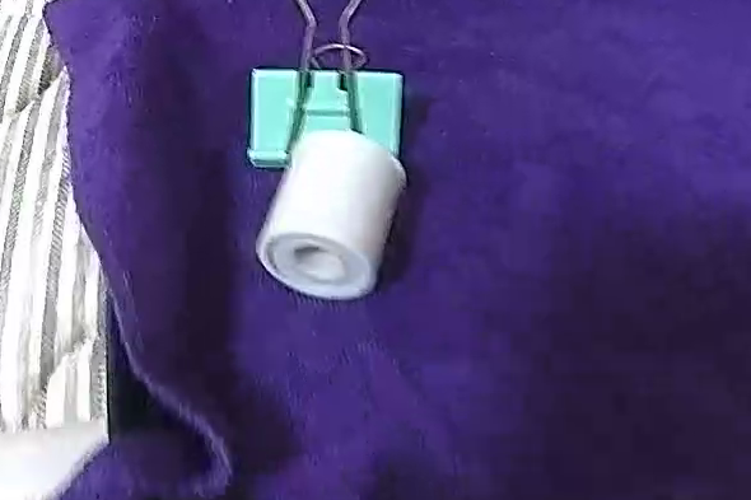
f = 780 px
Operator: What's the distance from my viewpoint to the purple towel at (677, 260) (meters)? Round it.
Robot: Roughly 0.21 metres
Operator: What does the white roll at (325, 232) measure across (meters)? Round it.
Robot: Roughly 0.03 metres
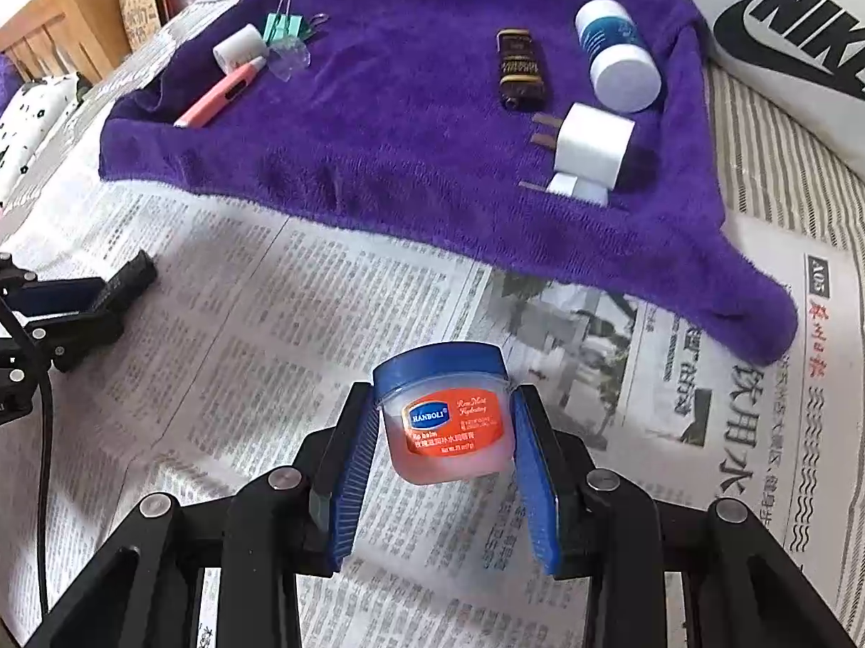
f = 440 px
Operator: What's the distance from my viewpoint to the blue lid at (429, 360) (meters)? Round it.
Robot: Roughly 0.11 metres
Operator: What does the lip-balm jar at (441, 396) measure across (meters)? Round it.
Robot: Roughly 0.03 metres
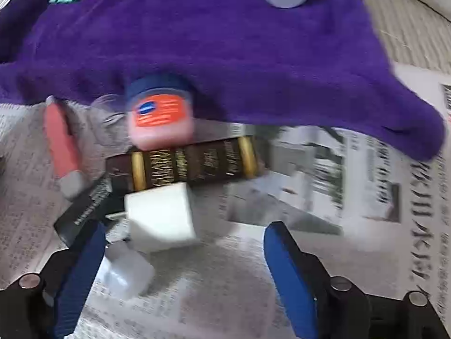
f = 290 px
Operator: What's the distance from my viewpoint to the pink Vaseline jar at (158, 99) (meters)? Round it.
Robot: Roughly 0.14 metres
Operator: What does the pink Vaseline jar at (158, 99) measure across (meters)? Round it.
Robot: Roughly 0.03 metres
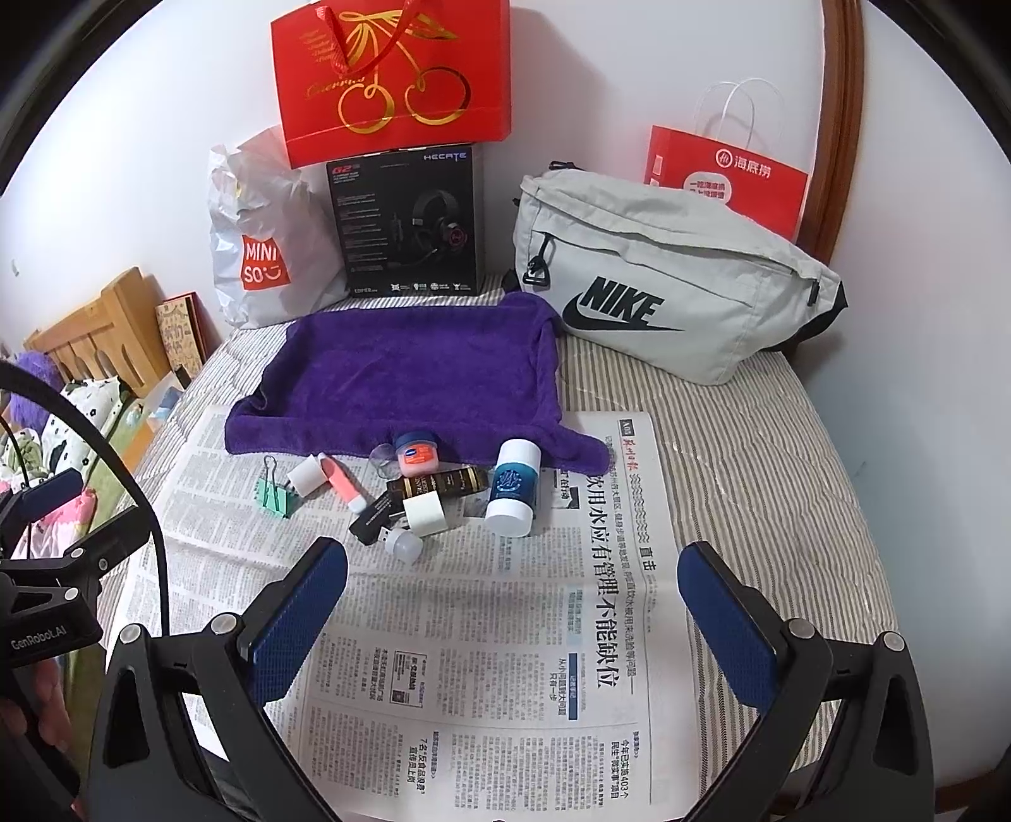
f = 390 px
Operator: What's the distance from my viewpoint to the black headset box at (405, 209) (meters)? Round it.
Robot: Roughly 0.46 metres
